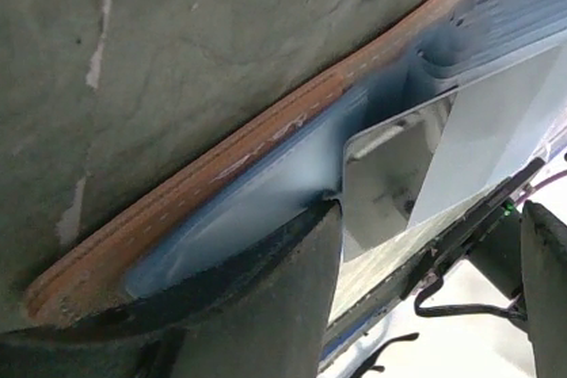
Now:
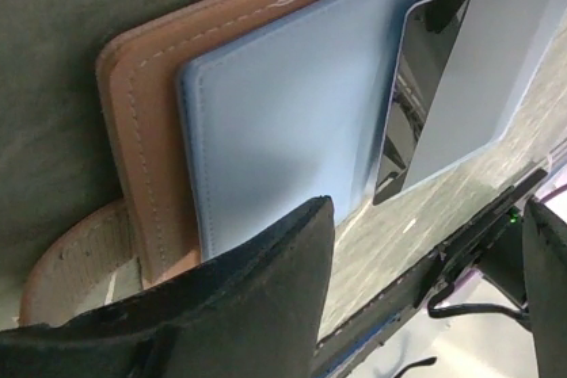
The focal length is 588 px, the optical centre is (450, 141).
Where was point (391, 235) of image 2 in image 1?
[382, 247]
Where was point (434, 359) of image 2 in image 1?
[416, 335]
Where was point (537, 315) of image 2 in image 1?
on the gripper
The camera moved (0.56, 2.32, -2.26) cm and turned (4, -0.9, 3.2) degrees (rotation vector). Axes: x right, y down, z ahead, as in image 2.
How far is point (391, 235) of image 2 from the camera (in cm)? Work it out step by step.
Same point in image 1: (382, 247)
Lens distortion: small
Without the rotation = (382, 247) rotated by (-4, 0.9, -3.2) degrees = (398, 293)
Parallax in y = 293 − 235 = 58 px
Pixels from centre = 293 − 141 = 152 px
Depth = (focal length × move down − pixels from centre × move ahead) ÷ parallax = (588 × 2.32 − 152 × (-2.26)) ÷ 58 = (1364.16 − (-343.52)) ÷ 58 = 1707.68 ÷ 58 = 29.4 cm
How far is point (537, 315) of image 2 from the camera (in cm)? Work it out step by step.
Same point in image 1: it moves with the camera, so can't triangulate
Estimated depth ≈ 11.9 cm
